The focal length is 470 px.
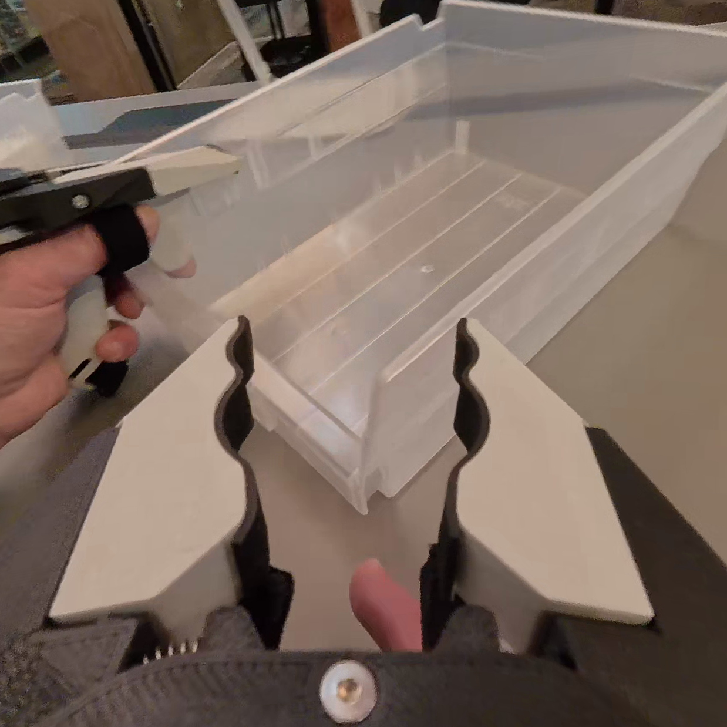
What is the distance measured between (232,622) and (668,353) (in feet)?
0.84

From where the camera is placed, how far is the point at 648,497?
77mm

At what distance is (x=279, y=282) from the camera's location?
32.6cm

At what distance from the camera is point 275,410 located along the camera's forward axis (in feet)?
0.66

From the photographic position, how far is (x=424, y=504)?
0.21 meters

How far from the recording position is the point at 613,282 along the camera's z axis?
0.29m

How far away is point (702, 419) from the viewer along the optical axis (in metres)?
0.22

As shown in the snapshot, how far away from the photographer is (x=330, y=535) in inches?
8.25

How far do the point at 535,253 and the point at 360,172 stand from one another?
22.0 cm

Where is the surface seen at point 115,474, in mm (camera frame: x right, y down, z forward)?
(-42, 19, 79)

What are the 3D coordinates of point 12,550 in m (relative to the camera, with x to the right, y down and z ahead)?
(-0.050, 0.027, 0.066)

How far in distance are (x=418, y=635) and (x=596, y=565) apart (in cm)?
13.3

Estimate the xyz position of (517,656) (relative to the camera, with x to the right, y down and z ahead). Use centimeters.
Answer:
(1.7, 3.3, 5.3)

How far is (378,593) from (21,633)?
148 mm

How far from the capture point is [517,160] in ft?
1.19

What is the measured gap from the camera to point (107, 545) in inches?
2.65
